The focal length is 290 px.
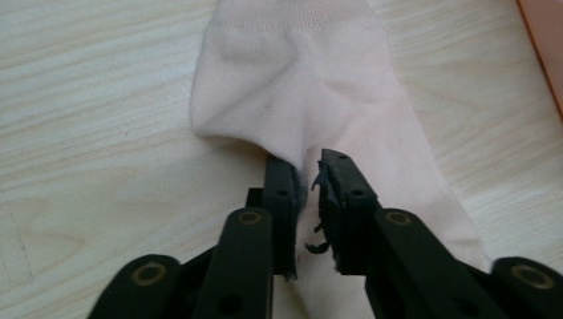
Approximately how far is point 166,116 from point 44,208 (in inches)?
2.51

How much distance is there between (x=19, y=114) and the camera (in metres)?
0.12

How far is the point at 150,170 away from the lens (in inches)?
4.88

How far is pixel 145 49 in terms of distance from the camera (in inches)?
4.99

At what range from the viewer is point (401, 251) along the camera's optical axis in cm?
6.1

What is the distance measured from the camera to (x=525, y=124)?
0.14 meters

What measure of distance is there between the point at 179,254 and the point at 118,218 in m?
0.03

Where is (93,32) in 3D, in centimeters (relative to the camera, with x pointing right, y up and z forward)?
(-8.2, 5.6, 12.6)

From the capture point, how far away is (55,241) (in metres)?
0.12

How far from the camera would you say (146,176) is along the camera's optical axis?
0.406 feet

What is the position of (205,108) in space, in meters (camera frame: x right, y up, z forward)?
(-0.033, 0.022, 0.126)

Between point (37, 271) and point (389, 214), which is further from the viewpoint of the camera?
point (37, 271)

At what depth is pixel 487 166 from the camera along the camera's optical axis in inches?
5.22

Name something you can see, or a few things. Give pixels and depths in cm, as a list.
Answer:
- pale pink sock [312, 85]: 10.3 cm

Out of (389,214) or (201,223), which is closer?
(389,214)

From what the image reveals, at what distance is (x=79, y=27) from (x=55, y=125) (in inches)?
1.75

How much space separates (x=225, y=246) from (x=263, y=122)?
45 mm

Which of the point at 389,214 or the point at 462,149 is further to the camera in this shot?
the point at 462,149
